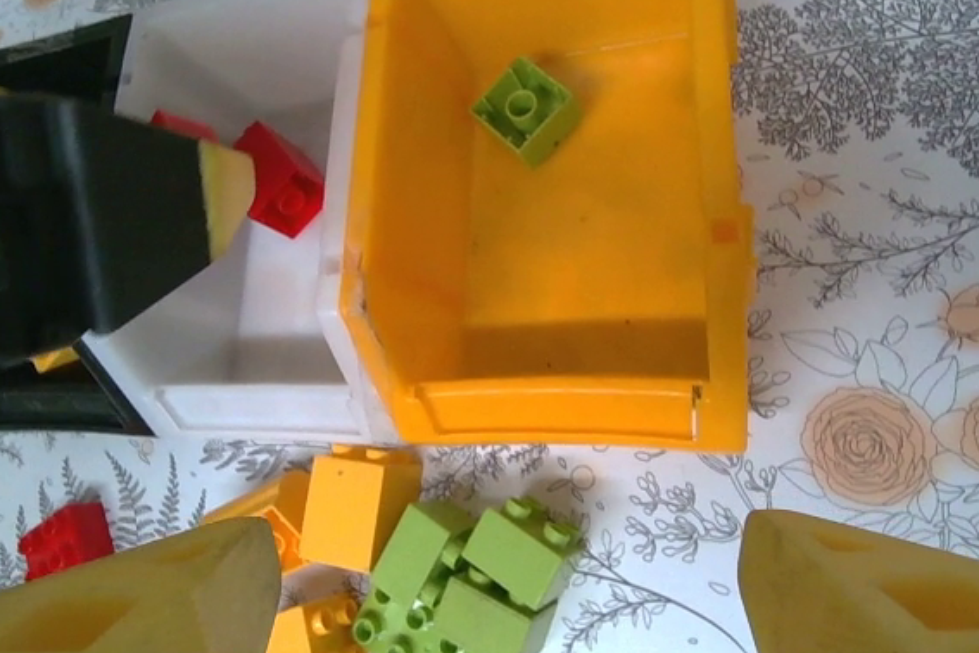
After a horizontal mirror of the image, is the green lego at (x=527, y=107) found to the right or left of the sorted red lego at (x=290, y=180)? Answer: Left.
In the camera view, does sliding the green lego at (x=527, y=107) toward the sorted red lego at (x=290, y=180) mean moving it right or left? Answer: Left.
